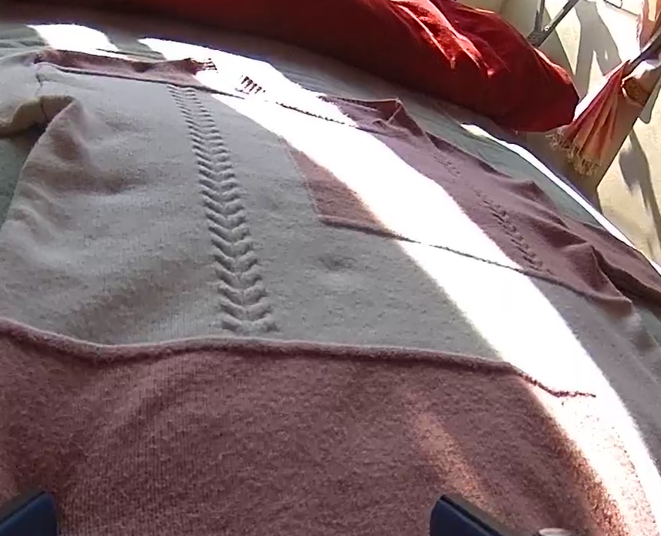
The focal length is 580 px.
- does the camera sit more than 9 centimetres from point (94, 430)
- Yes.
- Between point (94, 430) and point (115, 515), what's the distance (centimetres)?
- Best guess: 2.8 centimetres.
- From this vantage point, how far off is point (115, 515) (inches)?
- The camera is 5.0 inches from point (115, 515).
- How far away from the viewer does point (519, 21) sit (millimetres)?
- About 2539 millimetres.
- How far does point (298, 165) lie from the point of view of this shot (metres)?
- The depth is 0.350 metres.
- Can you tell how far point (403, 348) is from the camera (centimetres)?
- It's 23.2 centimetres away.
